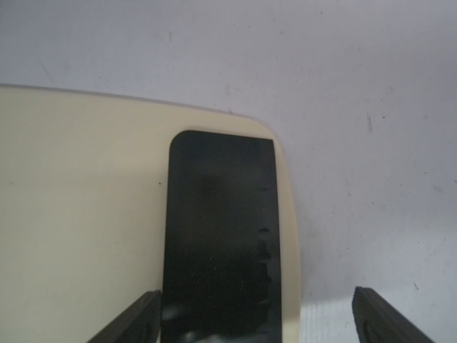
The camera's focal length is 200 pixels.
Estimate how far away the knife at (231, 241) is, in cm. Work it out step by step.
True span ≈ 5.9 cm
Edges: (165, 241), (280, 242)
Apparent span = √((280 − 165)² + (242 − 241)²) = 115 px
Depth = focal length × true span ÷ apparent span = 200 × 5.9 ÷ 115 = 10.3 cm
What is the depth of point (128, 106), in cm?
10.5
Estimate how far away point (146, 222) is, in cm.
10.3
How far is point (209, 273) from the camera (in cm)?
9.9
